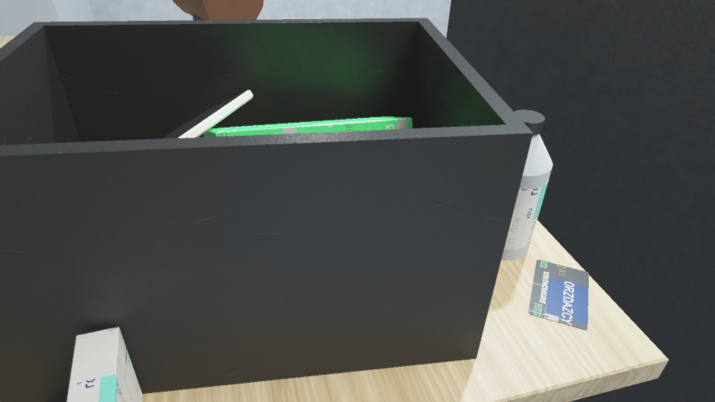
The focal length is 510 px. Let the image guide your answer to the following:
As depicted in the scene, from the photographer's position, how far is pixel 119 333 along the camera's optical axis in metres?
0.36

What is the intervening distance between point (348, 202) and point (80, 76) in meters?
0.34

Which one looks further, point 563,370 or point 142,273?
point 563,370

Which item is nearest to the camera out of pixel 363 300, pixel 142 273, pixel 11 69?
pixel 142 273

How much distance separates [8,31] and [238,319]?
7.206 feet

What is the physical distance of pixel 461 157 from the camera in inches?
12.77

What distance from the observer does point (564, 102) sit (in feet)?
3.21

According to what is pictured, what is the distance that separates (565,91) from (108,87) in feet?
2.61

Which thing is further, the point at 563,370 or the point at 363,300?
the point at 563,370

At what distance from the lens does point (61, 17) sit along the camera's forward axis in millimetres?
2079

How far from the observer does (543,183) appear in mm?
507

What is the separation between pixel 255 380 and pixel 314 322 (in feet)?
0.26

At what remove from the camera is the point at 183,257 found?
1.106 ft

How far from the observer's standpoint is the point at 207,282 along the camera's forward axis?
353 millimetres

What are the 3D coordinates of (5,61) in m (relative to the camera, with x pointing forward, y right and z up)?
(0.401, -0.276, 0.109)

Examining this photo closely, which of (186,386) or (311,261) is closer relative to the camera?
(311,261)

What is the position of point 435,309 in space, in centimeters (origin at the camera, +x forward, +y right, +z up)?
(40.3, 6.1, -8.6)

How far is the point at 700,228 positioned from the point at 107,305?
0.76 metres

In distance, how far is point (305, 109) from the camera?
1.828 feet

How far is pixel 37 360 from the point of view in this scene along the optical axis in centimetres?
37.1

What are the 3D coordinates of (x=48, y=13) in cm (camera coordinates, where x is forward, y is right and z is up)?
(200.3, -120.9, 73.5)

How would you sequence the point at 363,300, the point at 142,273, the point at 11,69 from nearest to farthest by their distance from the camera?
the point at 142,273 < the point at 363,300 < the point at 11,69

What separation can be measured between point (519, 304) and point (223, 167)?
33.3 centimetres
